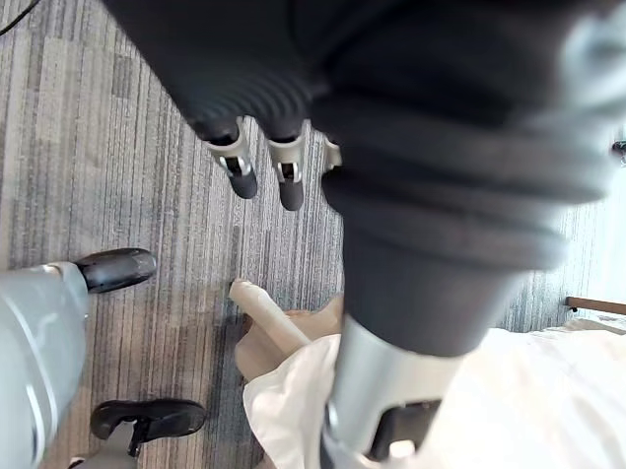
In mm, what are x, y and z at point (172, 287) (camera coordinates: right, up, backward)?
(-289, -109, -619)

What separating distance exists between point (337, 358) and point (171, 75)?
3.34 inches

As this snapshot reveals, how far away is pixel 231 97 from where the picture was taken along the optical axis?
8.4cm

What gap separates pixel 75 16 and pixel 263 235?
1.701 ft

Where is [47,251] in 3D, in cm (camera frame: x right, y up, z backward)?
(-47.0, -3.1, -54.3)

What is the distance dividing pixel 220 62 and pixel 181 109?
32 millimetres

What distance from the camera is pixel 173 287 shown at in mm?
620

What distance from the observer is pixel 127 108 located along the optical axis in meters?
0.583

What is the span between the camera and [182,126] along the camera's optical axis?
0.620 metres

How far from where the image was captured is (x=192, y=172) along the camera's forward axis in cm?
63.2

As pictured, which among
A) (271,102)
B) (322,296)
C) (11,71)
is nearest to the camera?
(271,102)

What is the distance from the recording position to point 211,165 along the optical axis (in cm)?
64.4

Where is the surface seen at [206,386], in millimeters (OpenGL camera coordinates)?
(-232, -332, -649)

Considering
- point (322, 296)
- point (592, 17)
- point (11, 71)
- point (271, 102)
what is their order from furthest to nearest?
point (322, 296) > point (11, 71) > point (271, 102) > point (592, 17)

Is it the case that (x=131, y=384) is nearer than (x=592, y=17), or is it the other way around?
(x=592, y=17)

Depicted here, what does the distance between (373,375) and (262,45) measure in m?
0.076

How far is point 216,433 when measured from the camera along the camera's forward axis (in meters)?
0.655

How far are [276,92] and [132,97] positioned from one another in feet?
2.122

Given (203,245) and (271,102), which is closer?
(271,102)

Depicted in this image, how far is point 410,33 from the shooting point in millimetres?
45

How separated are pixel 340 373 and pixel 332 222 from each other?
0.702m

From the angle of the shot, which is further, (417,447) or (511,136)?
(417,447)

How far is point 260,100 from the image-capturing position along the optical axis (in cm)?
8.2
